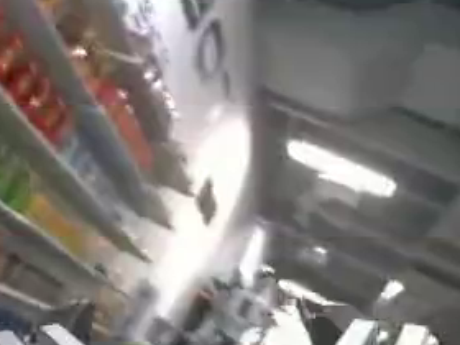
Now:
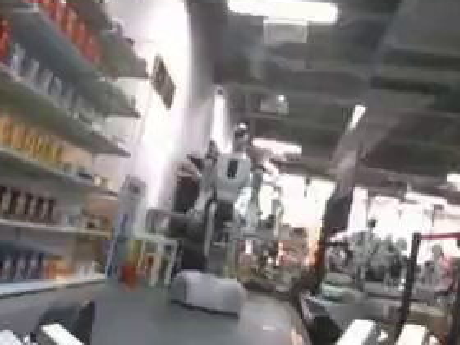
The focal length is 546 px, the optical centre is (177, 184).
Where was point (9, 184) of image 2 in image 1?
[24, 257]
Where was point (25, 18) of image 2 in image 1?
[89, 116]
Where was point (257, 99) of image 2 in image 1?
[295, 244]
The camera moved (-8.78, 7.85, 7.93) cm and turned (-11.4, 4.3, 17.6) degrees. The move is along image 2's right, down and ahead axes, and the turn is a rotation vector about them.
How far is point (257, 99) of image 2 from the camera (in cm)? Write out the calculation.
Match in image 1: (295, 244)
Lens distortion: small
Corrected for the turn = (295, 244) rotated by (11.4, -4.3, -17.6) degrees = (250, 105)
Shift in x = 250 - 257 = -7 px, too small to triangulate
Depth by eye ≈ 830.3 cm
